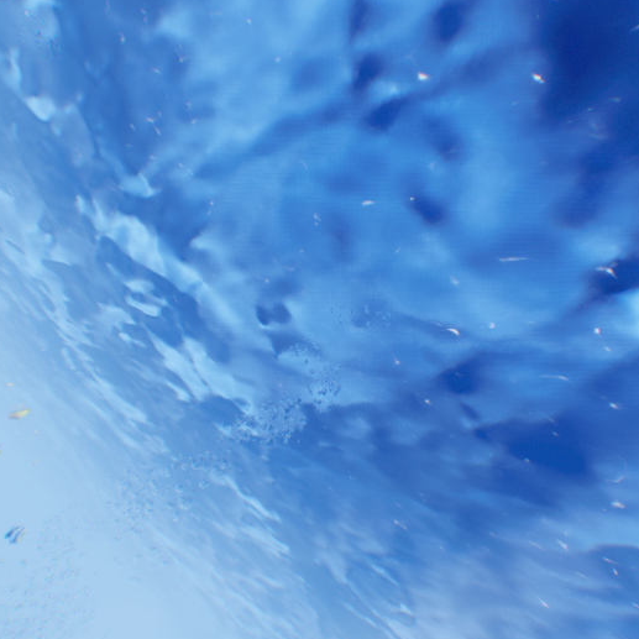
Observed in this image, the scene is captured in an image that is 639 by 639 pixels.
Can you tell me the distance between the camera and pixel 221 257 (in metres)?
11.2

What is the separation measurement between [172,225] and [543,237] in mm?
9829

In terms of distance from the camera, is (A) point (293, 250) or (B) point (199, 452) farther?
(B) point (199, 452)

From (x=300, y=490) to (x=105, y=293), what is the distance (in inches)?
440

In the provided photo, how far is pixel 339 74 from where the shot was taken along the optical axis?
699 cm

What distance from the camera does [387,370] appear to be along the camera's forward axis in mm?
9372

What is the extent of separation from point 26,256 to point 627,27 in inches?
934

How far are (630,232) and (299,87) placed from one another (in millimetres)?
6081

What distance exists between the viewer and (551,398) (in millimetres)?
7194

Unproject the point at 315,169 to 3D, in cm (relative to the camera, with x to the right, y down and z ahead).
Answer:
(-5, -301, 812)

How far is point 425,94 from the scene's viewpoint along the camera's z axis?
248 inches

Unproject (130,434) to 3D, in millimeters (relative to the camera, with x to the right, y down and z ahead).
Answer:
(-11115, 6839, 23862)

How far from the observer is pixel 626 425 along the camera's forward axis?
6.59 metres

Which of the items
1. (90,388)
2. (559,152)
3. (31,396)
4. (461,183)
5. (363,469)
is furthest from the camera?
(31,396)

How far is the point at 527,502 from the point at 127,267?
14.4m

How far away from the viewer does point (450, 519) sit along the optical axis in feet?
34.2

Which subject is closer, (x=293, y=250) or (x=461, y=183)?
(x=461, y=183)

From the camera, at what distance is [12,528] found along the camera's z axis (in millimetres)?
10168

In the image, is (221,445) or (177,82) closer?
(177,82)

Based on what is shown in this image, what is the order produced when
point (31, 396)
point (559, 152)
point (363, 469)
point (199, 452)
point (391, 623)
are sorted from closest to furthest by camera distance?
point (559, 152) < point (363, 469) < point (391, 623) < point (199, 452) < point (31, 396)

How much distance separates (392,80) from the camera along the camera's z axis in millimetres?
6503

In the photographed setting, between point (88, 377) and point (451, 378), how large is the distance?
22.2 metres

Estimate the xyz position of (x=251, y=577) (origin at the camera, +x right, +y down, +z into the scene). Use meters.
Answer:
(-3.95, 15.25, 23.10)
